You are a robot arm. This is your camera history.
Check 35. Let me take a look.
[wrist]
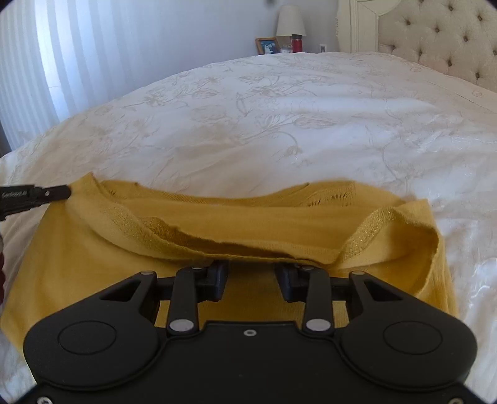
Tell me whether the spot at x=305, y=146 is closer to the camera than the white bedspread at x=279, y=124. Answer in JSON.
{"value": true}
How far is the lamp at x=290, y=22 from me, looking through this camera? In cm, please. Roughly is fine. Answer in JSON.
{"value_cm": 115}
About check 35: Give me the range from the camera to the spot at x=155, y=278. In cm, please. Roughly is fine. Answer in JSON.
{"value_cm": 9}
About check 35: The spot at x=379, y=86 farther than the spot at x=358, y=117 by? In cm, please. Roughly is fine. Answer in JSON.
{"value_cm": 13}
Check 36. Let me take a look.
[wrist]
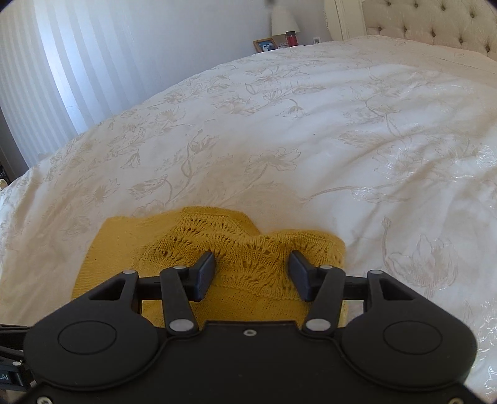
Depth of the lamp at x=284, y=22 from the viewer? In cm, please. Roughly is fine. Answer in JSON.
{"value_cm": 123}
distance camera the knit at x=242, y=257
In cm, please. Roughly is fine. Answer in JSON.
{"value_cm": 13}
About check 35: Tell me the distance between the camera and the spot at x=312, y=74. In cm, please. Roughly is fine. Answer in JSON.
{"value_cm": 53}
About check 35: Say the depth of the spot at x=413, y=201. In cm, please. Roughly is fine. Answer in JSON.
{"value_cm": 21}
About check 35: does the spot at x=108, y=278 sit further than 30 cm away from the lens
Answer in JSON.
{"value": false}
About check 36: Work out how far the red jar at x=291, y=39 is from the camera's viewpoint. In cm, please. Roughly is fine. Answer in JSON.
{"value_cm": 113}
